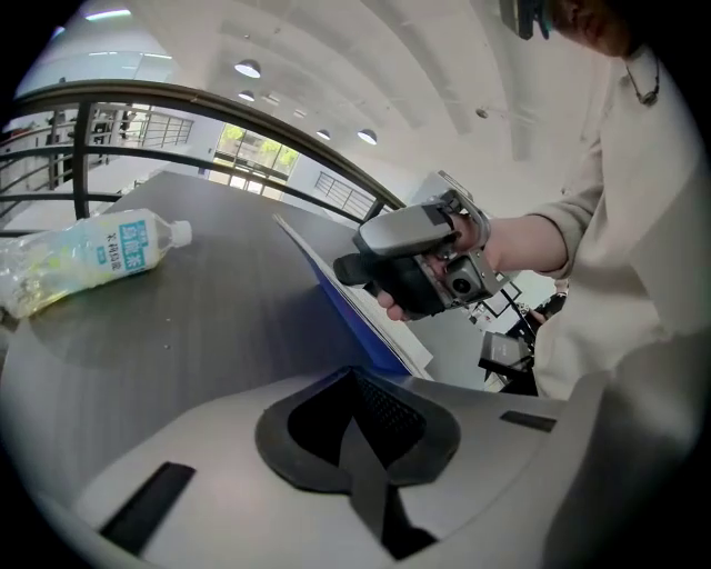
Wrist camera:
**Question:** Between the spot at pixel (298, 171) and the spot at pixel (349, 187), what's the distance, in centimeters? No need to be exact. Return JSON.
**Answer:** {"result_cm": 296}

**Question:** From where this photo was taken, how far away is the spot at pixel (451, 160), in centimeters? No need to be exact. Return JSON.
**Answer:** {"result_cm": 327}

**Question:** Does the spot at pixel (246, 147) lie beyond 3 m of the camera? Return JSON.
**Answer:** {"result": true}

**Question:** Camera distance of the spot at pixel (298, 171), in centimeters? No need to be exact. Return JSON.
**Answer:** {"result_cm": 670}

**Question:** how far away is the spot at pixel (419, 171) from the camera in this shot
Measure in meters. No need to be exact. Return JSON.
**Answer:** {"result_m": 3.94}

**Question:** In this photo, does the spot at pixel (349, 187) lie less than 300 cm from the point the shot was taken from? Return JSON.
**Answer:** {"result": false}

